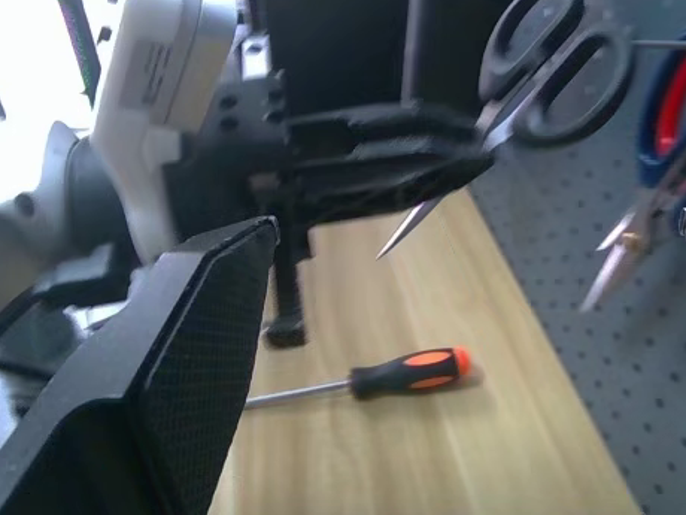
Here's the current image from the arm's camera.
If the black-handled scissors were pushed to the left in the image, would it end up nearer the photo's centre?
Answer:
yes
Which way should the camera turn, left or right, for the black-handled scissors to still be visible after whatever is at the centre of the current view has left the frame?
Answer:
right
